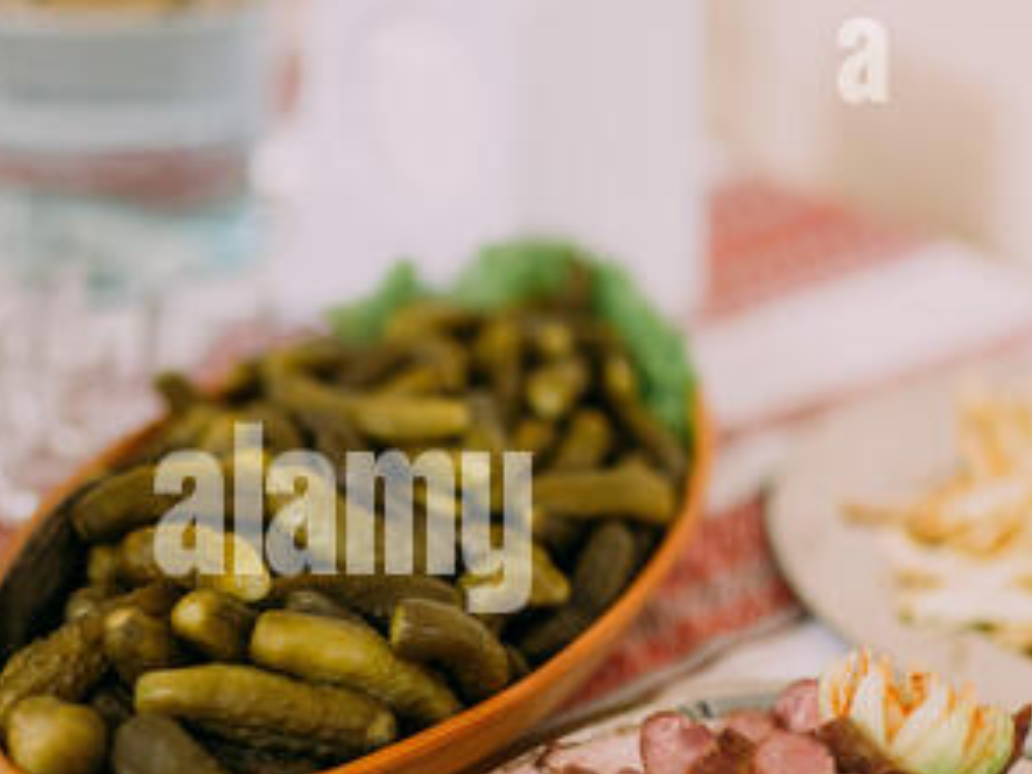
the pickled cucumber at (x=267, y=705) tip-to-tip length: 9 cm
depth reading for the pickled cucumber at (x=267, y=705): 94 cm
